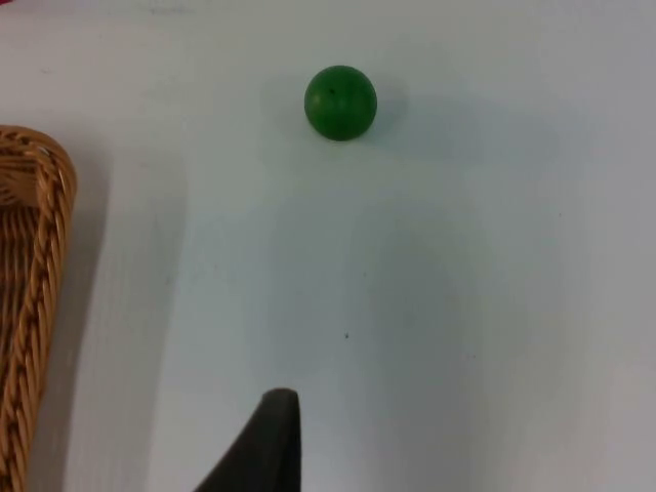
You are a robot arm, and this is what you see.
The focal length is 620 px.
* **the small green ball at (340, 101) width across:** 4.3cm
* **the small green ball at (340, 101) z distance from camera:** 36.5cm
